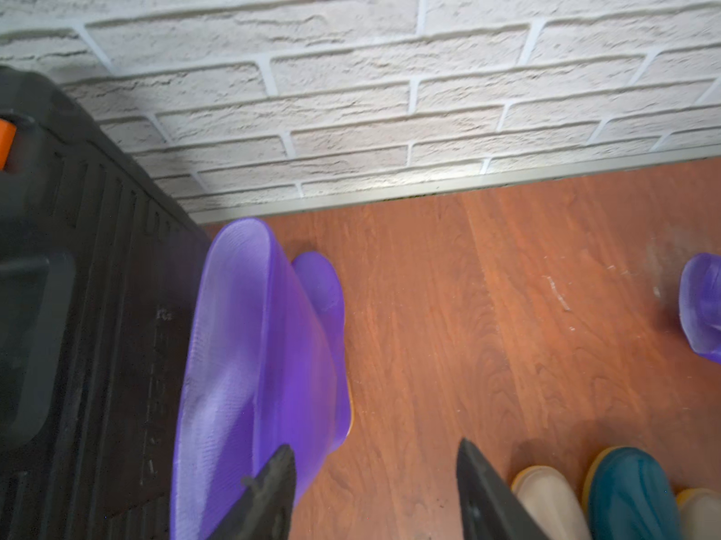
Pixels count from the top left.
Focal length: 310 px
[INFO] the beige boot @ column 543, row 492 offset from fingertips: Right by 18 cm, down by 26 cm, forward by 14 cm
